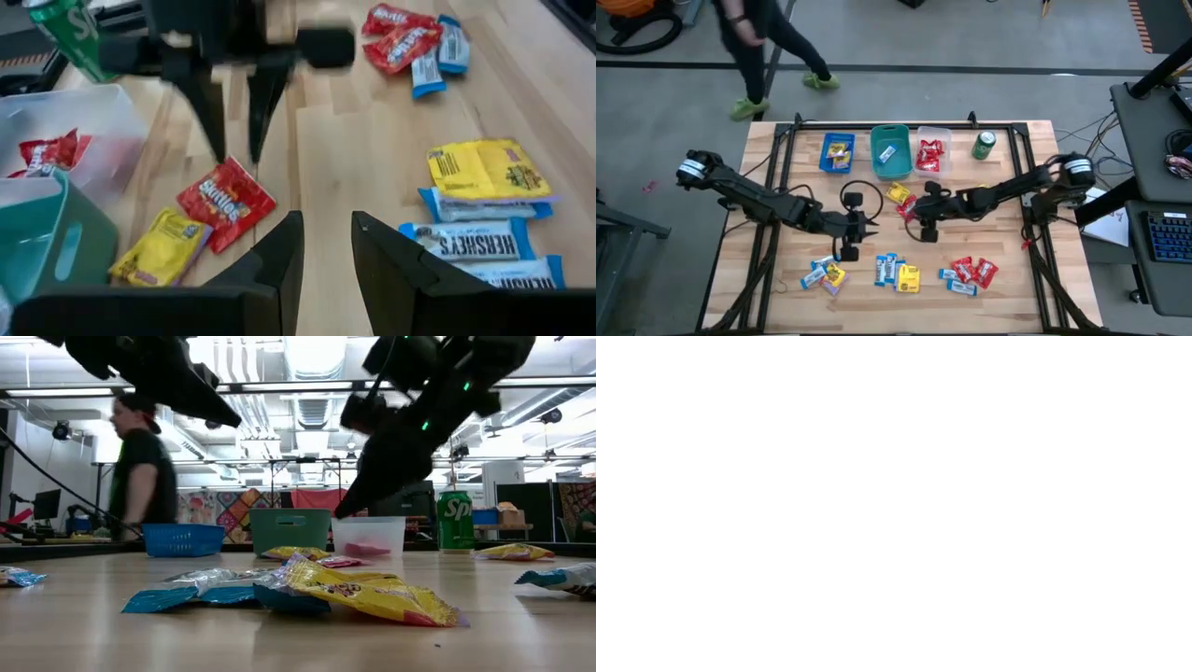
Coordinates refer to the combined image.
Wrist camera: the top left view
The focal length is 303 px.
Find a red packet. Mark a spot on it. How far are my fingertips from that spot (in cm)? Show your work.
Where the fingertips would meet: at (328, 223), depth ≈ 11.0 cm
Red packet: at (226, 199), depth ≈ 29.3 cm
Ahead = object depth - fingertip depth = 29.3 - 11.0 = 18.3 cm
Right of the fingertips ≈ -8.3 cm
Down from the fingertips ≈ 0.9 cm
Total distance = √(ahead² + right² + down²) = √(18.3² + (-8.3)² + 0.9²) = 20.1 cm
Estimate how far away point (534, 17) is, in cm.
36.1
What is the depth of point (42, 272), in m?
0.202
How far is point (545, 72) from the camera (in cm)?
31.1
